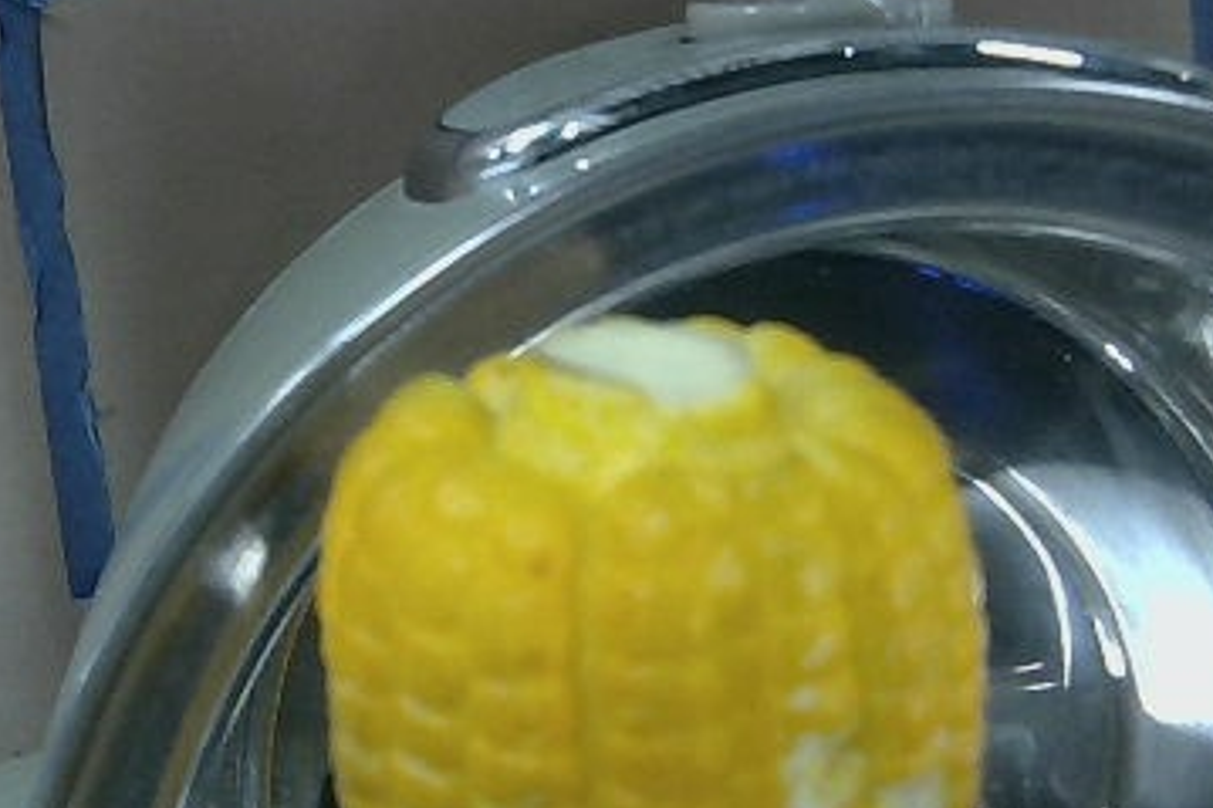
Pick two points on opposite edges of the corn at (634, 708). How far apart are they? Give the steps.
Real size ~ 5.5 cm
Edges: (329, 708), (981, 708)
Size in the image = 981 - 329 = 652 px
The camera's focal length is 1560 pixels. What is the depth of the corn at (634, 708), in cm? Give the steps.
Distance = focal length * real size / size in the image = 1560 * 5.5 / 652 = 13.2 cm
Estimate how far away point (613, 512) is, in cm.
12.3
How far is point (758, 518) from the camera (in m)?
0.123
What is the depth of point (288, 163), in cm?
30.7
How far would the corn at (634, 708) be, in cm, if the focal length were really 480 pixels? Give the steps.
Distance = focal length * real size / size in the image = 480 * 5.5 / 652 = 4.0 cm
